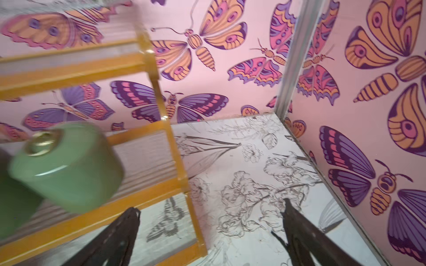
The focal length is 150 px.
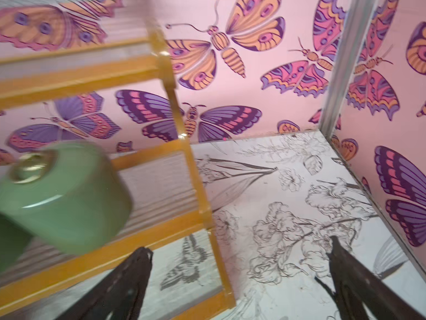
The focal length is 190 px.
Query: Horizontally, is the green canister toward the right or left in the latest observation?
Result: left
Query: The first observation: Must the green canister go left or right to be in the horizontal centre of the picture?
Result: right
